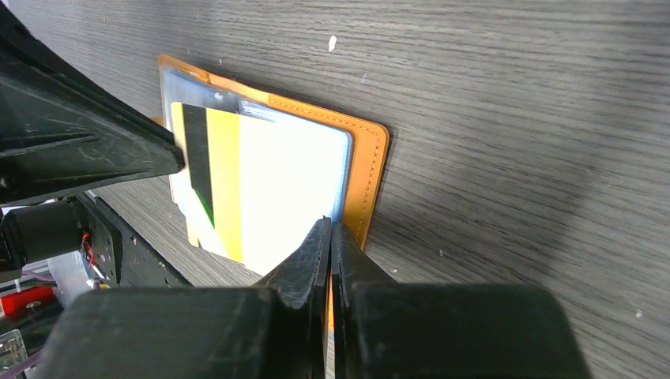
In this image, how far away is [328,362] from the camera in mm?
181

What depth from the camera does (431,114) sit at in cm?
11.8

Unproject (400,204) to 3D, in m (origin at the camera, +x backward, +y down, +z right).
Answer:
(-0.133, 0.005, 0.025)

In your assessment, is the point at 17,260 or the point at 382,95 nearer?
the point at 382,95

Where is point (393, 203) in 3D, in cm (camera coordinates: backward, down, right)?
(-13.5, 0.5, 2.2)

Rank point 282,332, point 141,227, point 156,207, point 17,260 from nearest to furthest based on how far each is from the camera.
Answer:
point 282,332 < point 156,207 < point 141,227 < point 17,260

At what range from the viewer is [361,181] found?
0.137 m

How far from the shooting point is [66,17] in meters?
0.330

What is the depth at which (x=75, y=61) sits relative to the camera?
13.37 inches

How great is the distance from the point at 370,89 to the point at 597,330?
0.108 meters

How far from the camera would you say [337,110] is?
14.3 cm

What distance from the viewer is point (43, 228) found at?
36.5cm

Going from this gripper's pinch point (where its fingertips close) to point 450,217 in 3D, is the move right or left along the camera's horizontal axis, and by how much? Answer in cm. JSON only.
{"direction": "right", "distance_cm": 4.4}

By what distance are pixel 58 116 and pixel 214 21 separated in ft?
0.293

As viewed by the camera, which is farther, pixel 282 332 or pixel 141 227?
pixel 141 227

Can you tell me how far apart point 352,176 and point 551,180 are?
0.069 m

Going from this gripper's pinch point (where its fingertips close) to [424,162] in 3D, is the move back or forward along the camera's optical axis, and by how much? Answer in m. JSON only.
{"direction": "back", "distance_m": 0.026}

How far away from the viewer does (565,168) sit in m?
0.097

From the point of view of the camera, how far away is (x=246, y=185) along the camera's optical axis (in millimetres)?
166

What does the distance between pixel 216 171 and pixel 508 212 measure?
0.132 m

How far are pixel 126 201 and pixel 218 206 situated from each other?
0.202 metres

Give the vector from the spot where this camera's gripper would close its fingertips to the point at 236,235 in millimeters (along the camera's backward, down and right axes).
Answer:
(-33, 7, -51)

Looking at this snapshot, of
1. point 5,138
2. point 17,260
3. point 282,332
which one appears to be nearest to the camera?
point 282,332

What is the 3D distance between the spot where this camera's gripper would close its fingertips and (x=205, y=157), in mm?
73

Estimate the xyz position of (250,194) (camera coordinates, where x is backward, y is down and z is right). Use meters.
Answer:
(-0.167, 0.002, -0.043)
